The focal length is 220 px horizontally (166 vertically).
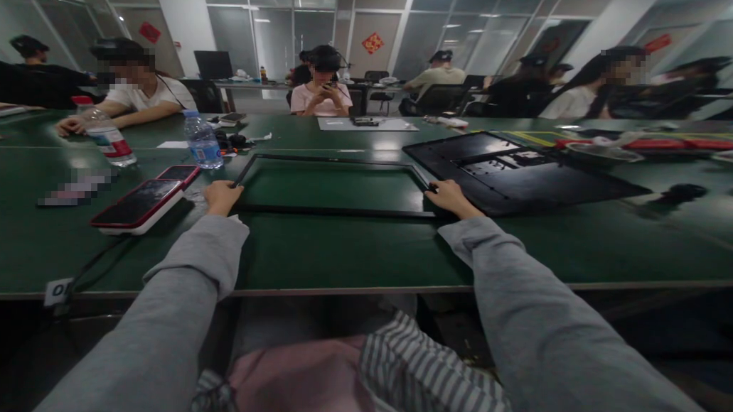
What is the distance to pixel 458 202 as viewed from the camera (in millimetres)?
497

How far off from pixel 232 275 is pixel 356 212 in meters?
0.272

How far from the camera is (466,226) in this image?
430 mm

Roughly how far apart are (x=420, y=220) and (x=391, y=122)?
94.4cm

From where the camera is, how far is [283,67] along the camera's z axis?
5.836m

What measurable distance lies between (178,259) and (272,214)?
198mm

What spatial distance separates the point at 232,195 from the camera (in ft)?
1.263

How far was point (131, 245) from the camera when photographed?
0.287m

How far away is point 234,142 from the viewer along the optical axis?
0.687 m

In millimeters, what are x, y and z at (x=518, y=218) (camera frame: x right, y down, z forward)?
(292, 27, 536)

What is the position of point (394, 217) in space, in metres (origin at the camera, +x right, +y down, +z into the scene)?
(0.051, 0.029, 0.472)

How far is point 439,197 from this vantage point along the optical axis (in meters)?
0.517

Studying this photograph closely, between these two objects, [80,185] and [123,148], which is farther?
[123,148]

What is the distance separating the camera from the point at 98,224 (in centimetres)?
28.3

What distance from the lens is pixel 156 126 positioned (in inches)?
33.52

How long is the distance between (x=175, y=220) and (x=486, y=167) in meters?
0.807

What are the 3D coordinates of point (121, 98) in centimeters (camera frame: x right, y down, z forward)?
(-134.7, -78.8, 86.5)

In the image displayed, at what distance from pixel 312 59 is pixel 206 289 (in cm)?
167.3

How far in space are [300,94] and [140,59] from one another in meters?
0.914
